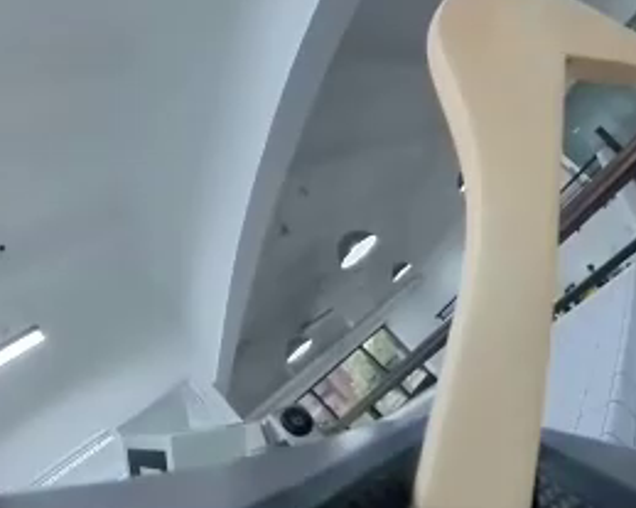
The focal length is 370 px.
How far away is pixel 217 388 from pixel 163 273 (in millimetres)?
1386

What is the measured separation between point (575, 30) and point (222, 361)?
381.4 centimetres

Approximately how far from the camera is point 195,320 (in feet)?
11.80

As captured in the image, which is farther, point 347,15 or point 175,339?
point 175,339

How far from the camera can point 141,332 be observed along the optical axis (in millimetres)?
4052

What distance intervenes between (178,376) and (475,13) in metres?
4.48

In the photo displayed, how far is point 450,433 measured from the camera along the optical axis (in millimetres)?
78

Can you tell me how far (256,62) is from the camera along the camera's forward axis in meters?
1.63

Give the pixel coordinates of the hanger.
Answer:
(499, 263)

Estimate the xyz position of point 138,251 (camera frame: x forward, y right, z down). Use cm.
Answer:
(337.5, -155.9, -1.5)

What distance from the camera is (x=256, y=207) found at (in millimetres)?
2127

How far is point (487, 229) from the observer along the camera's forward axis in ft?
0.29

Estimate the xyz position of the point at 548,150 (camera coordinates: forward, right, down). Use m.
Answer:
(0.089, 0.064, -0.030)

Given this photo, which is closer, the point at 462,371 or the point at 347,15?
the point at 462,371

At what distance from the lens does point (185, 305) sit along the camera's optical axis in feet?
11.96

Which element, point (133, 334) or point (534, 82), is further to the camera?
point (133, 334)

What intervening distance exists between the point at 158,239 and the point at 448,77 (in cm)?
329.3

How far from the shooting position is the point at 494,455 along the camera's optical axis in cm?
7.4
